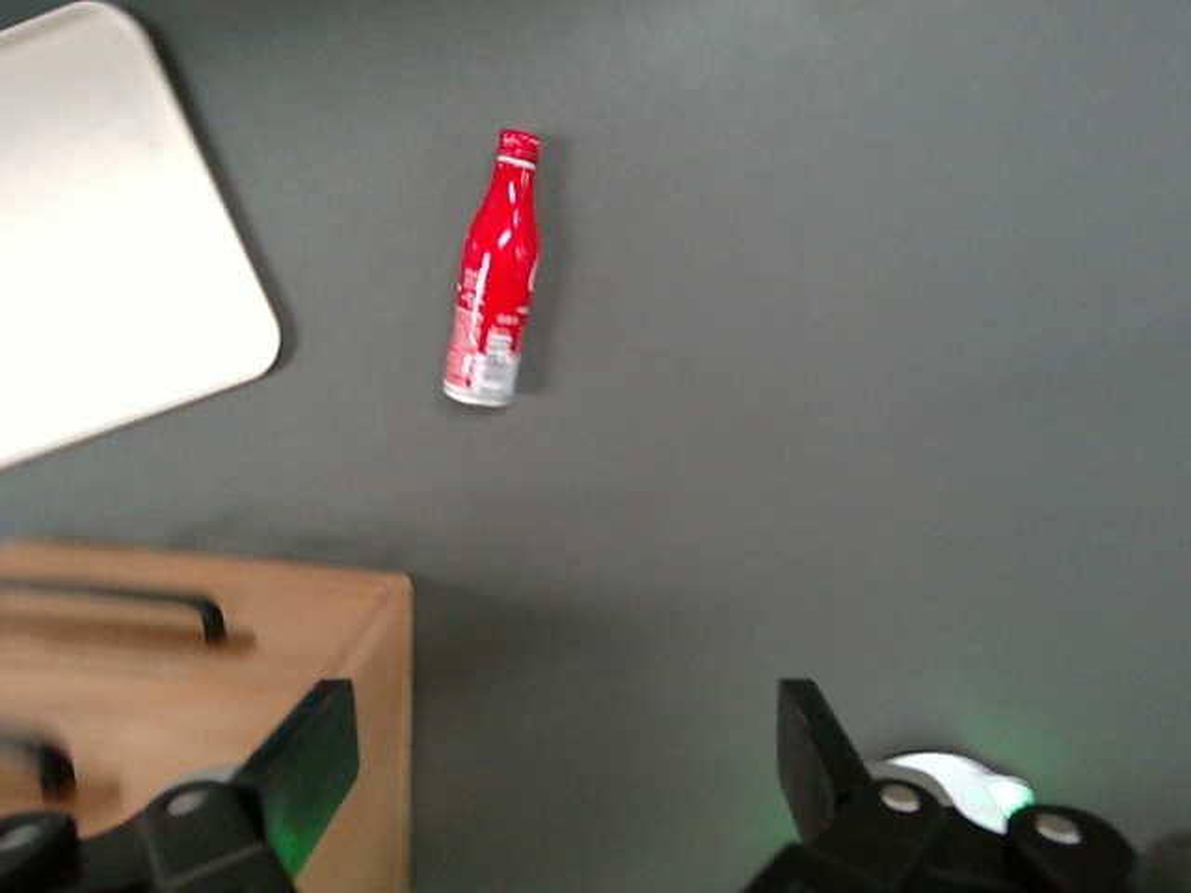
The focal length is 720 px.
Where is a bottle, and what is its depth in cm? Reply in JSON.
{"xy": [495, 270], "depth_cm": 48.7}
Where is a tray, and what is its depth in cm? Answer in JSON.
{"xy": [93, 242], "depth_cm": 51.4}
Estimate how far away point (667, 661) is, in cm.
61.5
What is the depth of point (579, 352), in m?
0.541
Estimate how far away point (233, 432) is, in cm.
55.6
